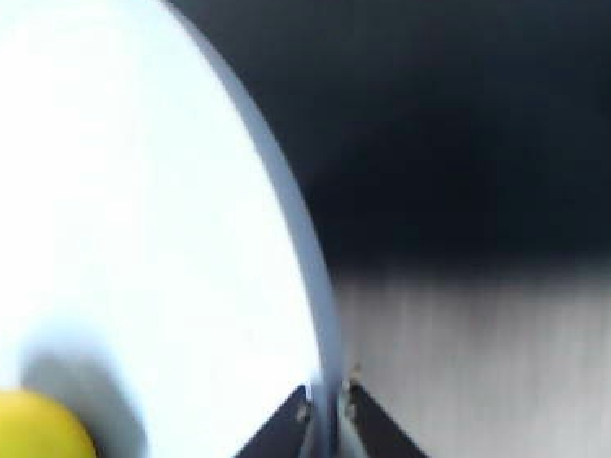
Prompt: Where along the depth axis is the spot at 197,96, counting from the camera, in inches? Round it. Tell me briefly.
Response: From the viewpoint of this photo, the spot at 197,96 is 6 inches away.

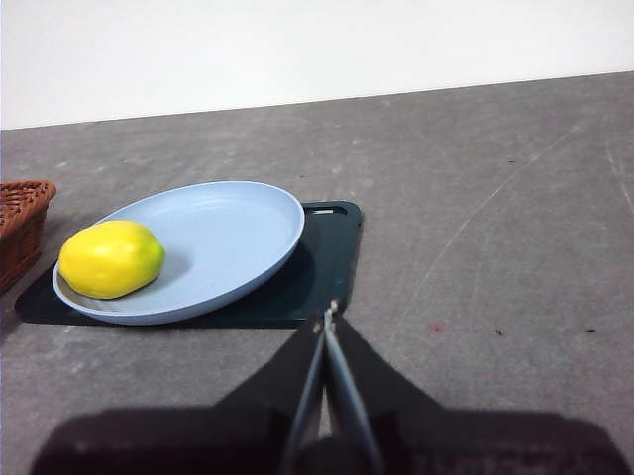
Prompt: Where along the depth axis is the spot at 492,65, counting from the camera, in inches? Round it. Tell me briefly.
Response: From the viewpoint of this photo, the spot at 492,65 is 27 inches away.

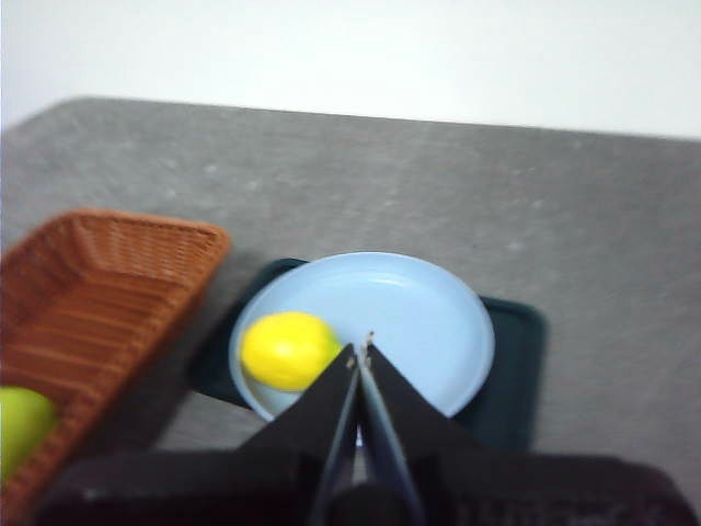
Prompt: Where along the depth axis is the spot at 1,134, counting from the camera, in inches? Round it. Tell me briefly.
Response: From the viewpoint of this photo, the spot at 1,134 is 33 inches away.

